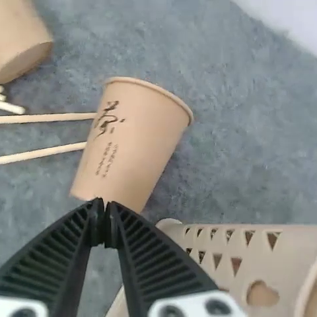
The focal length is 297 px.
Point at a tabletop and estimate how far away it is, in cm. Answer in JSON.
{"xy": [256, 132], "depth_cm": 31.1}
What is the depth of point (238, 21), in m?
0.33
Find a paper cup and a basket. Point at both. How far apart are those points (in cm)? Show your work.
Paper cup: at (131, 141), depth: about 19.6 cm
Basket: at (230, 253), depth: about 15.2 cm
Offset in the image plane: about 7.8 cm
Depth offset = 19.6 - 15.2 = 4.4 cm
Total distance = sqrt(offset in the image plane^2 + depth offset^2) = sqrt(7.8^2 + 4.4^2) = 9.0 cm
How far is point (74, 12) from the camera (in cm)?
26.7
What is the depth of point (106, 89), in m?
0.22
